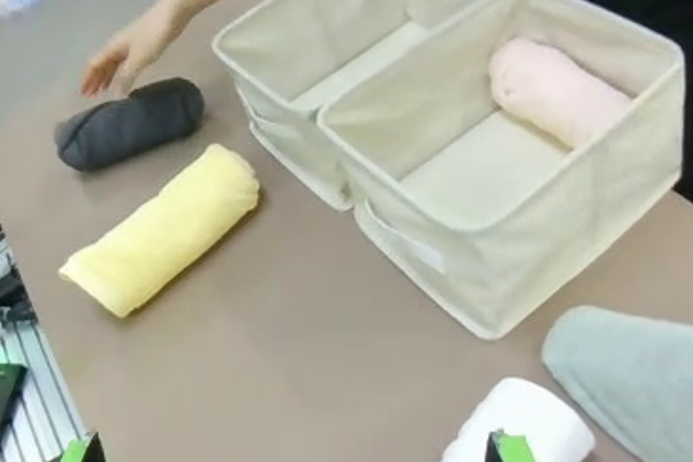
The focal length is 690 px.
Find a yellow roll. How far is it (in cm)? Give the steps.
Position in the image: (165, 228)
Edges: (90, 294), (251, 167)
Size in pixels = √((251 - 90)² + (294 - 167)²) = 205 px
True size ≈ 21.7 cm
Distance = focal length × true size / size in pixels = 690 × 21.7 / 205 = 73.0 cm
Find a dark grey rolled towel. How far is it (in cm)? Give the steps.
Position in the image: (129, 120)
Edges: (120, 99), (141, 154)
Size in pixels = √((141 - 120)² + (154 - 99)²) = 59 px
True size ≈ 7.9 cm
Distance = focal length × true size / size in pixels = 690 × 7.9 / 59 = 92.4 cm
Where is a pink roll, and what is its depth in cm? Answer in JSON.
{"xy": [561, 89], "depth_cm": 61.4}
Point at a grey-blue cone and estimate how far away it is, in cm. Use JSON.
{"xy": [669, 387], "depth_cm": 37.3}
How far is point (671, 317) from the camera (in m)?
0.522
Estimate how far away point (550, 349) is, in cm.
53.2
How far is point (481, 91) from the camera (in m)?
0.702
